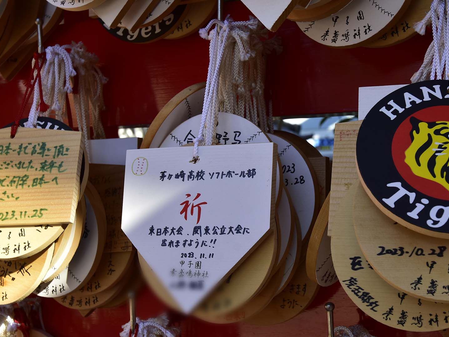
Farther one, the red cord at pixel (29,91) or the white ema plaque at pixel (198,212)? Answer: The red cord.
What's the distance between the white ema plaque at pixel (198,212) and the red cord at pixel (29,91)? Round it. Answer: 0.20 m.
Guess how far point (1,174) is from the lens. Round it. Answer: 0.53 m.
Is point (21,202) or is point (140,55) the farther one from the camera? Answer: Point (140,55).
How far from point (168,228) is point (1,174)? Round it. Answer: 0.12 m.
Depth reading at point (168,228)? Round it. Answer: 0.48 m.
